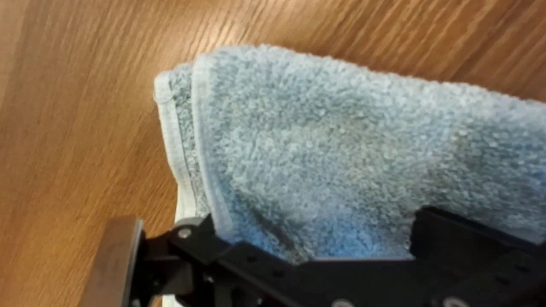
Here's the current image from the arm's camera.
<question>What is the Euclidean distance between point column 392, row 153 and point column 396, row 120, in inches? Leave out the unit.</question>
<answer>0.5</answer>
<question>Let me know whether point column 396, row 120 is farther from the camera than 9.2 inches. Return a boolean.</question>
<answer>false</answer>
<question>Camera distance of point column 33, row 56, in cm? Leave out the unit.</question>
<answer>15.8</answer>
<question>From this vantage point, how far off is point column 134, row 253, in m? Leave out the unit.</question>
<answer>0.096</answer>
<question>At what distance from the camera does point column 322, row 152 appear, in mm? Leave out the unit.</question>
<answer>123</answer>
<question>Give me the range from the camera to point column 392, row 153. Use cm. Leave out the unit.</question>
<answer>11.8</answer>
